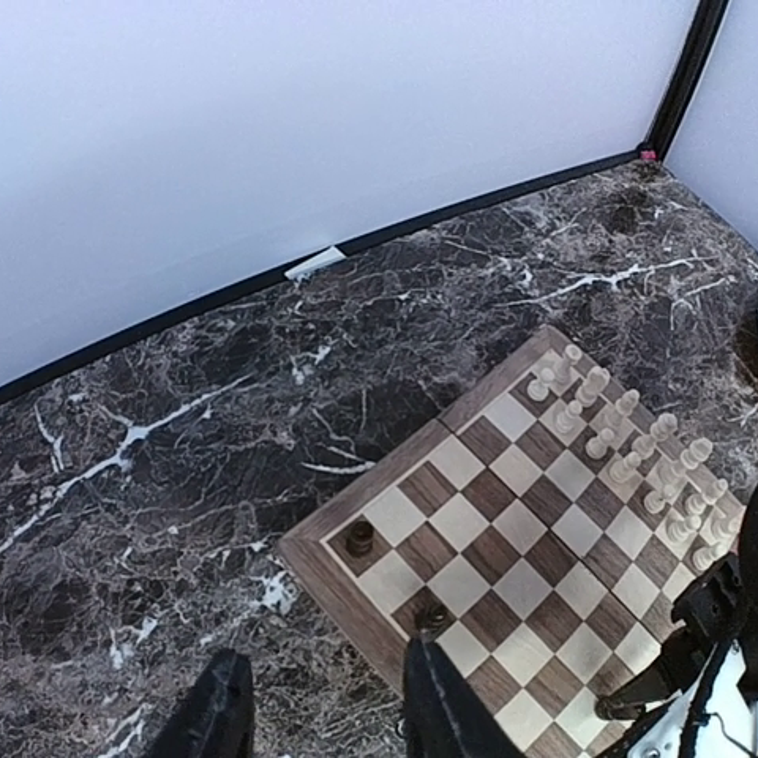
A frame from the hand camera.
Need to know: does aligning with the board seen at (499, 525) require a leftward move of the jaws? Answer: No
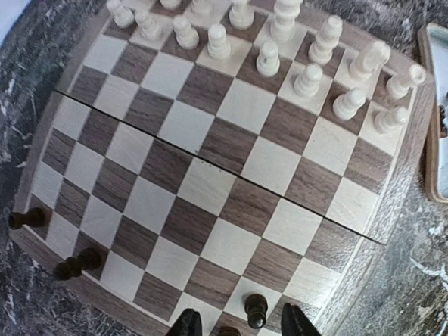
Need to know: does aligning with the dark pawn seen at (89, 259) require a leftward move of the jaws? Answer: Yes
